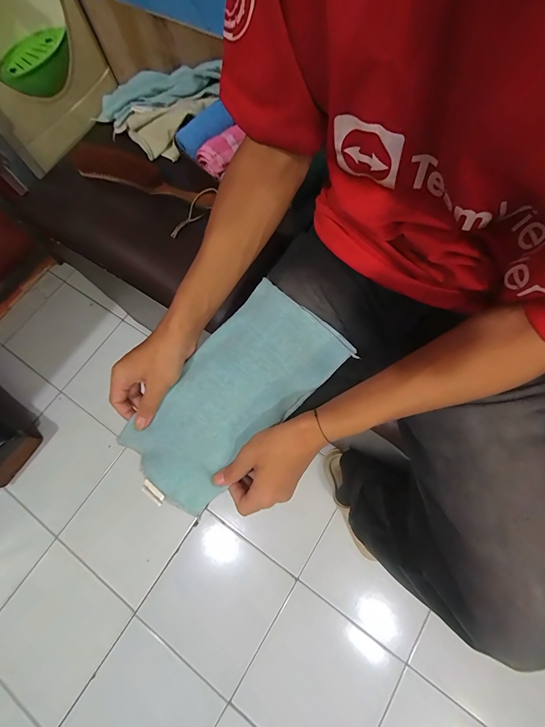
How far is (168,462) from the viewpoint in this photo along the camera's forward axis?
363 mm

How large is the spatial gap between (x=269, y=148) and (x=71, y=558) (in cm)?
107.8

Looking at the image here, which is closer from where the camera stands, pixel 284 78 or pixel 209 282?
pixel 284 78

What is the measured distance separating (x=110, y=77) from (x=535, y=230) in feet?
3.228

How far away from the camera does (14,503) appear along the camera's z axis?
3.025ft

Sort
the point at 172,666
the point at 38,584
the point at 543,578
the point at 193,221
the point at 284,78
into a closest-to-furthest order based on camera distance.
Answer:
the point at 284,78 < the point at 543,578 < the point at 193,221 < the point at 172,666 < the point at 38,584

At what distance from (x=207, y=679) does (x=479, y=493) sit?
32.71 inches

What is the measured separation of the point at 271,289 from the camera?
0.363 meters

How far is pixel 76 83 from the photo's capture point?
0.707 m

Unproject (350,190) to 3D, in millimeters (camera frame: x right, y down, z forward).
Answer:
(80, -178, 328)

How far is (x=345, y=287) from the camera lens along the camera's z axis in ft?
1.193

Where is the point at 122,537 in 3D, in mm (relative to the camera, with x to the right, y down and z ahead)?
(-415, 479, 876)

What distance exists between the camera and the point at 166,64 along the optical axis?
0.672 metres

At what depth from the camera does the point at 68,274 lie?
3.829 ft

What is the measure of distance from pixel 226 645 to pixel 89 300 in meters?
1.131

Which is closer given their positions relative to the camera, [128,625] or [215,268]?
[215,268]

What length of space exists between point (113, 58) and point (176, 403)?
87.7 cm

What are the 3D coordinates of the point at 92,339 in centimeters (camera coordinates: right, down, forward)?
(-61.1, -8.3, 108.2)

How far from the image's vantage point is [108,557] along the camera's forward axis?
0.859 metres

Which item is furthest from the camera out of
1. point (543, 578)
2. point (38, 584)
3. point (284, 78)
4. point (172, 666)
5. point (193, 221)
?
point (38, 584)

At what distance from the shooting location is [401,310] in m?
0.350

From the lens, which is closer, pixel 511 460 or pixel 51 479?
pixel 511 460

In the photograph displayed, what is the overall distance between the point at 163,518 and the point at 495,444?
849mm
